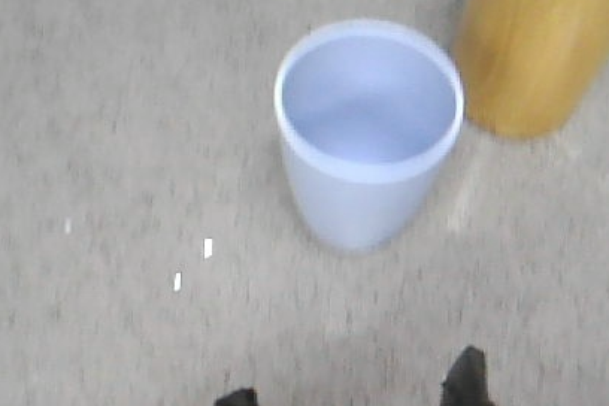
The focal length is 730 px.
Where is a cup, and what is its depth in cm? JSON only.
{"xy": [369, 94], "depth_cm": 35.2}
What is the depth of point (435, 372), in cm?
36.8
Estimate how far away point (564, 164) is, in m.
0.425
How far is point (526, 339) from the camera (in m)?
0.379
